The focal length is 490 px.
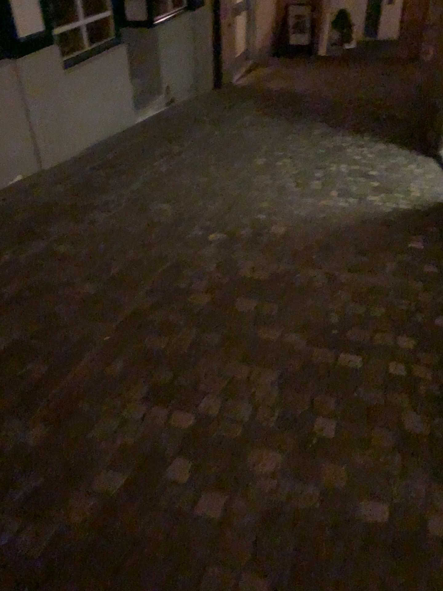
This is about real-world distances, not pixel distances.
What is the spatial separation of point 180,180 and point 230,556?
118 inches

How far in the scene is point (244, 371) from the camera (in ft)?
6.15

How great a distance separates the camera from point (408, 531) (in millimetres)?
1311

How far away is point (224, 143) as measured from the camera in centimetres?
475

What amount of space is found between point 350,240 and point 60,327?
1769 mm

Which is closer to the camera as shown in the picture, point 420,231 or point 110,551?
point 110,551

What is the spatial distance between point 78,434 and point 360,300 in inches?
56.5

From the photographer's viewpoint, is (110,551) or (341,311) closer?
(110,551)

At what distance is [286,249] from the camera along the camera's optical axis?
2.82 meters

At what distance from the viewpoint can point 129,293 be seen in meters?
2.37

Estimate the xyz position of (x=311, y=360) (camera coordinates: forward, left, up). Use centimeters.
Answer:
(196, -36, -28)

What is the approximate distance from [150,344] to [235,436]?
0.60m

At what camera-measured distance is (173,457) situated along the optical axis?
59.9 inches

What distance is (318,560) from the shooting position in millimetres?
1234

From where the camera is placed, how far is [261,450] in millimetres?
1546

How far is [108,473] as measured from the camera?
1457 mm

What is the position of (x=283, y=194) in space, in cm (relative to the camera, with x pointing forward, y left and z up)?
(363, -47, 71)

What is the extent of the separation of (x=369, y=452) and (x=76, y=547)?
899 millimetres

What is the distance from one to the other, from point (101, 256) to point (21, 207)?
919 mm

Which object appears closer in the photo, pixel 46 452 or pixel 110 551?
pixel 110 551

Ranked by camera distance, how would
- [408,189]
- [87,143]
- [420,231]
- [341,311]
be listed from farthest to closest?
[87,143]
[408,189]
[420,231]
[341,311]

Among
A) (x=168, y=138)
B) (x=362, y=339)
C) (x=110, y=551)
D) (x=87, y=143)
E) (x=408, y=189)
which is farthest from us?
(x=168, y=138)

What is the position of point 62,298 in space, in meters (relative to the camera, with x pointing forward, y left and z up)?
(2.29, 0.74, -0.04)
